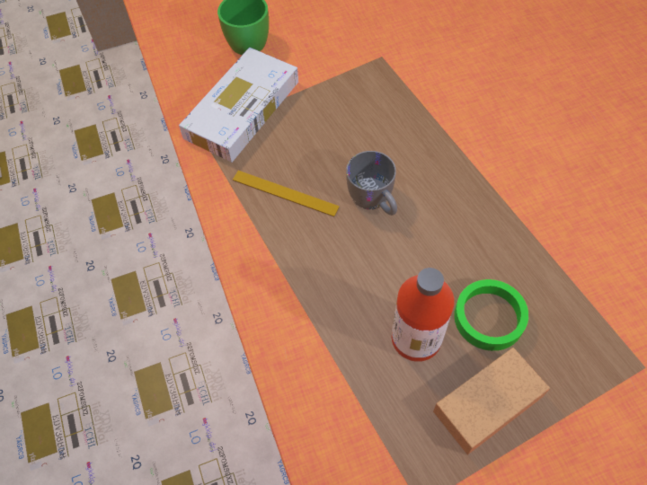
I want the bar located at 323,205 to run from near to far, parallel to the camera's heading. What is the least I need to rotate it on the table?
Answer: 63 deg
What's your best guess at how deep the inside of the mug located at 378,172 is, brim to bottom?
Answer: 0.058 m
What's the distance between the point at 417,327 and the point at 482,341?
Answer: 0.129 m
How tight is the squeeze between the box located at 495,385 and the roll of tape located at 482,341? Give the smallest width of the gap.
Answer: 0.011 m
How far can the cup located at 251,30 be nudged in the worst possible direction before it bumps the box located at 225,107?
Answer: 0.010 m
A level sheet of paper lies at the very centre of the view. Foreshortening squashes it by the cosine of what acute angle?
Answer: 31 deg
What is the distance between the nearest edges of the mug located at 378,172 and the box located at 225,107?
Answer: 0.185 m
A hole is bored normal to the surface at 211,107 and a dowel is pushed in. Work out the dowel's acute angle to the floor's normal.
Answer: 0 deg
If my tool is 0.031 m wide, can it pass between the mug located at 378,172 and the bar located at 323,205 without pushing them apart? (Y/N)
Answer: N
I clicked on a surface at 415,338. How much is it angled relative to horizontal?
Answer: 90 deg
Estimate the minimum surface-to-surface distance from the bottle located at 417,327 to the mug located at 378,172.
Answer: 0.149 m
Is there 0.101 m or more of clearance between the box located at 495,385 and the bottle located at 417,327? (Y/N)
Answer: N
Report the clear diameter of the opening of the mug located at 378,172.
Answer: 0.069 m
